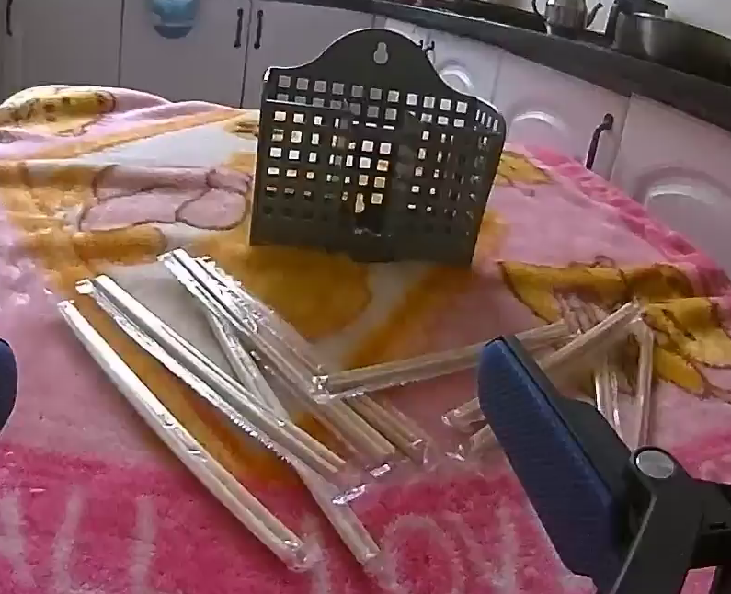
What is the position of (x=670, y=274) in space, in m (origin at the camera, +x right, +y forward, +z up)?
(0.284, 0.472, 0.007)

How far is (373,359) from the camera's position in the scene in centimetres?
31.7

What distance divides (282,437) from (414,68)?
12.21 inches

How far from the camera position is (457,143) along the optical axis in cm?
38.7

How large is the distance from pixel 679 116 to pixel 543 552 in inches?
24.98

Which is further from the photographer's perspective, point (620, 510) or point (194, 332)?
point (194, 332)

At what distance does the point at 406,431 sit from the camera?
270 mm

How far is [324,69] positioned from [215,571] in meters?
0.365

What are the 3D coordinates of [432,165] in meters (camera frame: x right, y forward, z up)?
(0.049, 0.394, 0.091)

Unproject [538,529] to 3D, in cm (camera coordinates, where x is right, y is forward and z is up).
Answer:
(8.0, 23.0, -10.4)

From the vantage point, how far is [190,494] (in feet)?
0.697

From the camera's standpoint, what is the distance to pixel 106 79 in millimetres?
1560

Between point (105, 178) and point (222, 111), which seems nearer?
point (105, 178)

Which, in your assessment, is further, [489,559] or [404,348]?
[404,348]

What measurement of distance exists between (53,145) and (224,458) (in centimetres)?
43.3

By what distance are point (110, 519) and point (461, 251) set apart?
0.317 m

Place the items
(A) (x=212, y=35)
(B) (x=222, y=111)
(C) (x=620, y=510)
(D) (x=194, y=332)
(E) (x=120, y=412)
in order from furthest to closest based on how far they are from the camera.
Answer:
1. (A) (x=212, y=35)
2. (B) (x=222, y=111)
3. (D) (x=194, y=332)
4. (E) (x=120, y=412)
5. (C) (x=620, y=510)

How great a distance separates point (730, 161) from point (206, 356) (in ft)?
2.053

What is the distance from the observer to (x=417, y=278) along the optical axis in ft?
1.340

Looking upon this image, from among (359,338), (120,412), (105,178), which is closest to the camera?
(120,412)

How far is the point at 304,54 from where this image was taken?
1704 mm

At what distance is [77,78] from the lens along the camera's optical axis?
1529mm

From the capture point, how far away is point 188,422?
0.247 m
